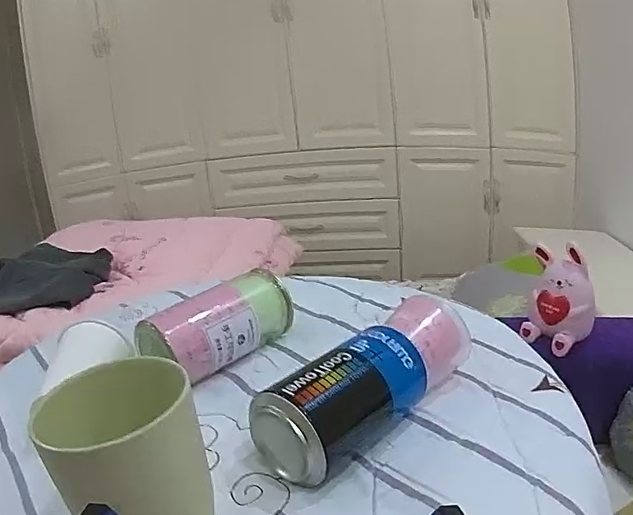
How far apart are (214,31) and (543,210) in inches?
61.07

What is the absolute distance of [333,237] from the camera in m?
2.177

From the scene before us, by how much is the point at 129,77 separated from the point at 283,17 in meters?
0.693

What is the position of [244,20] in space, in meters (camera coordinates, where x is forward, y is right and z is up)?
(1.931, -0.266, 0.999)

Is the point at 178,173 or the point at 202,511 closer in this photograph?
the point at 202,511

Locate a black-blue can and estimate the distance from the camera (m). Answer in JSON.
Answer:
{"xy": [354, 392], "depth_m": 0.287}

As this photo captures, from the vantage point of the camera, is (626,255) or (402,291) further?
(626,255)

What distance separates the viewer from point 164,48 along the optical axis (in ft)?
6.483

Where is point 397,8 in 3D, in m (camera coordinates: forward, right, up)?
(1.874, 0.337, 1.027)

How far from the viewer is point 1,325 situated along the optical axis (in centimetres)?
97.7

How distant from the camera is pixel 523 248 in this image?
5.370 feet

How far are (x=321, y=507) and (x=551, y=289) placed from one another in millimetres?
582

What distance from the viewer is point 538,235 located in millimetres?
1676

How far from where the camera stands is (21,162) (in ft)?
11.256

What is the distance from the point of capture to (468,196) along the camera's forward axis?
2085 millimetres

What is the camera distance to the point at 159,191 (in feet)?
7.110

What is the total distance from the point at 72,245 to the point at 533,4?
198.7 cm

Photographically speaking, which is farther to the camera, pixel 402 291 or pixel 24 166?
pixel 24 166
